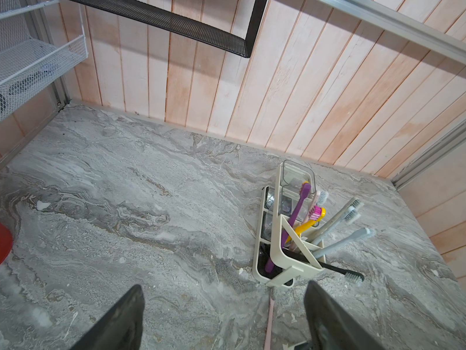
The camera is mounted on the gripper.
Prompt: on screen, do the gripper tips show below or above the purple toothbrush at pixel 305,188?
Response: below

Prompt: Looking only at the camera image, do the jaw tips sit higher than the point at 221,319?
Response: yes

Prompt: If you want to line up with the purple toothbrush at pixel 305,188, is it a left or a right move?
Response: right

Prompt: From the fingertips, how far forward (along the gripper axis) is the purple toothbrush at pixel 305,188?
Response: 212 millimeters

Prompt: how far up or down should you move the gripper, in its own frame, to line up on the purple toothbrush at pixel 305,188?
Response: 67 millimeters down

